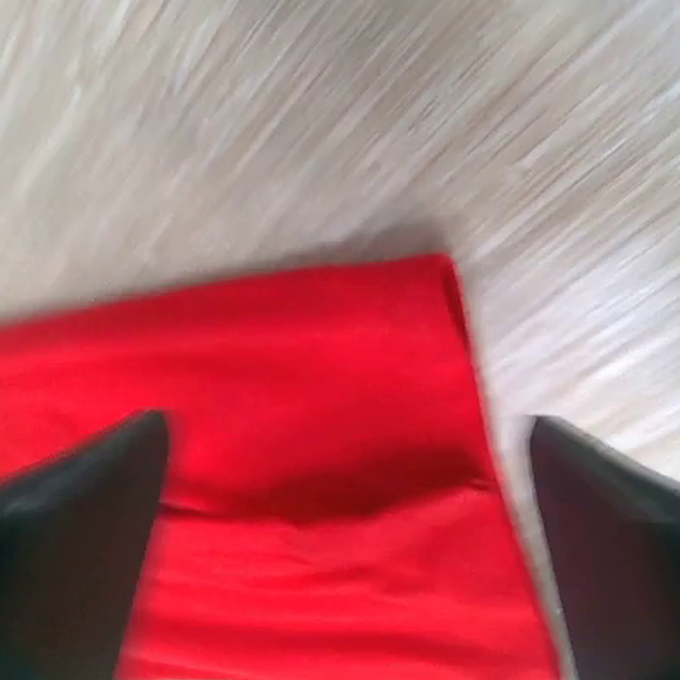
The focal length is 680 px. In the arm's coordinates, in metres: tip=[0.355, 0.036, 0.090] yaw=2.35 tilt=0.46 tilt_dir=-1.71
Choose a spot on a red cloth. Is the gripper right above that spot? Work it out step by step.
Red cloth: pixel (336, 544)
Going straight down, the gripper lands at: (409, 307)
Gap right in the picture: about -0.026 m
Gap up in the picture: about -0.107 m
Picture right, in the arm's axes = (cos(yaw), sin(yaw)) = (cos(2.35), sin(2.35)) = (-0.703, 0.711)
Picture up, in the arm's axes = (-sin(yaw), cos(yaw)) = (-0.711, -0.703)
Move = gap right * picture right + gap up * picture up = -0.026 * (-0.703, 0.711) + (-0.107) * (-0.711, -0.703) = (0.094, 0.057) m
New position = tip + move = (0.355, 0.036) + (0.094, 0.057) = (0.449, 0.093) m
Distance to move = sqrt(0.094^2 + 0.057^2) = 0.110 m
Lined up (within 0.02 m)? 0.110 >= 0.02, so no
